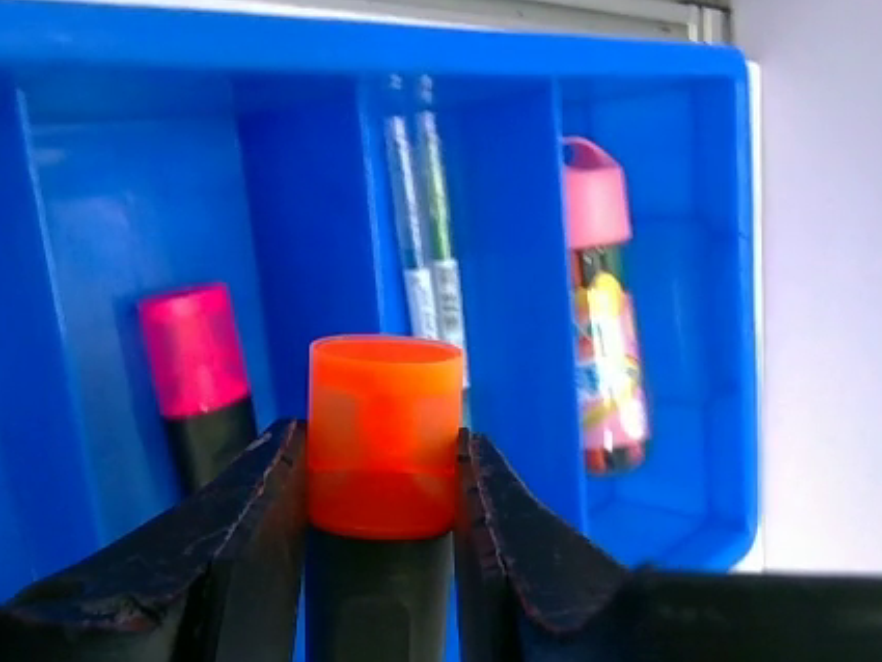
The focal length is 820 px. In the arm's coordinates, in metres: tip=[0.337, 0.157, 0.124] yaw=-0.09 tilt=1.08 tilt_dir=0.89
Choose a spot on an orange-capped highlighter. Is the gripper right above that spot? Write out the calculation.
Orange-capped highlighter: at (387, 391)
Where the gripper would land: (379, 447)
Offset right in the image ≈ -0.009 m
Offset up in the image ≈ 0.011 m
Image right, in the arm's axes = (cos(yaw), sin(yaw)) = (cos(-0.09), sin(-0.09)) = (0.996, -0.090)
Image up, in the arm's axes = (-sin(yaw), cos(yaw)) = (0.090, 0.996)
Move = offset right × image right + offset up × image up = -0.009 × (0.996, -0.090) + 0.011 × (0.090, 0.996) = (-0.008, 0.012) m
Goal = tip + move = (0.337, 0.157) + (-0.008, 0.012) = (0.329, 0.169) m
Length of the move = √((-0.008)² + 0.012²) = 0.014 m
Lined up (within 0.02 m)? 0.014 < 0.02, so yes
